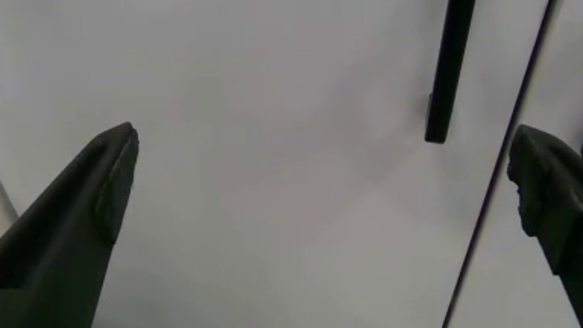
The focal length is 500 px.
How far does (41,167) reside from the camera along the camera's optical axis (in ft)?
1.319

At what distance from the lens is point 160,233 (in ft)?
1.369

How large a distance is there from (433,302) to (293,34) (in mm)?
228

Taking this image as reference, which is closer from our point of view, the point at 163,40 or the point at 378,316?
the point at 163,40

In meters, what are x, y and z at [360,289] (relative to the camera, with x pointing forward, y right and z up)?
(0.386, 0.053, -0.097)

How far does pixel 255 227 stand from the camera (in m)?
0.378

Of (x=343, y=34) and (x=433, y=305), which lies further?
(x=433, y=305)

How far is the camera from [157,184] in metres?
0.376

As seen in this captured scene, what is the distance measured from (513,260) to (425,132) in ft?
0.388

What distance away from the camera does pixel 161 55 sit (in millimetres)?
296

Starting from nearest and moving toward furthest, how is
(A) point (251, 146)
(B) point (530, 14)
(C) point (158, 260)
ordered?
(B) point (530, 14)
(A) point (251, 146)
(C) point (158, 260)

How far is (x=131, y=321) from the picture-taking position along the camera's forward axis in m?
0.541

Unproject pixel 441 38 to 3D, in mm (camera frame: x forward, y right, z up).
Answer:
(241, 73, 62)

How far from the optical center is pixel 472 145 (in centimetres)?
27.2

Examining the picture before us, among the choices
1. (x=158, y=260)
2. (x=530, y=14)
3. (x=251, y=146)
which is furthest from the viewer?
(x=158, y=260)

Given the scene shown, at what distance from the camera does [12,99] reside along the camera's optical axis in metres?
0.357

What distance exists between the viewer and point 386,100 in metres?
0.275

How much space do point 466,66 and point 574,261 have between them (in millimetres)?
162

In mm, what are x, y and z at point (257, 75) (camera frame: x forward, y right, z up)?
(288, -20, 52)

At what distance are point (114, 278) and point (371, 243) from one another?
0.894 feet

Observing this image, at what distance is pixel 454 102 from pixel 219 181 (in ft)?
0.589

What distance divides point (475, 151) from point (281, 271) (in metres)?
0.194

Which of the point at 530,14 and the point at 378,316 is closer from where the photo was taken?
the point at 530,14
